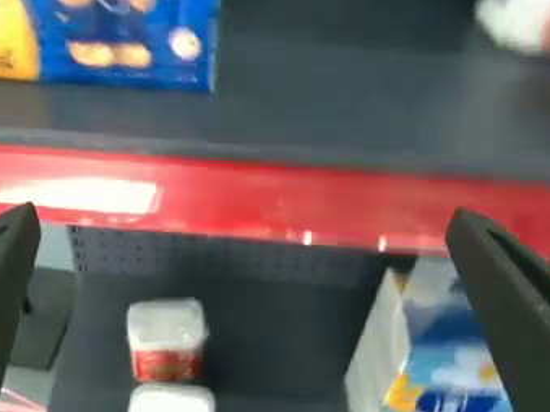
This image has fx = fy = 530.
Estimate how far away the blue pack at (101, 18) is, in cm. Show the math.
Real size ≈ 10.1 cm
Edges: (33, 18), (216, 18)
Size in pixels = 216 − 33 = 183 px
Distance = focal length × real size ÷ size in pixels = 530 × 10.1 ÷ 183 = 29.3 cm
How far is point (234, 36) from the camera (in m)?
0.375
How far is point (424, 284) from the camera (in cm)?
48.7
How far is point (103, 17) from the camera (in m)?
0.289
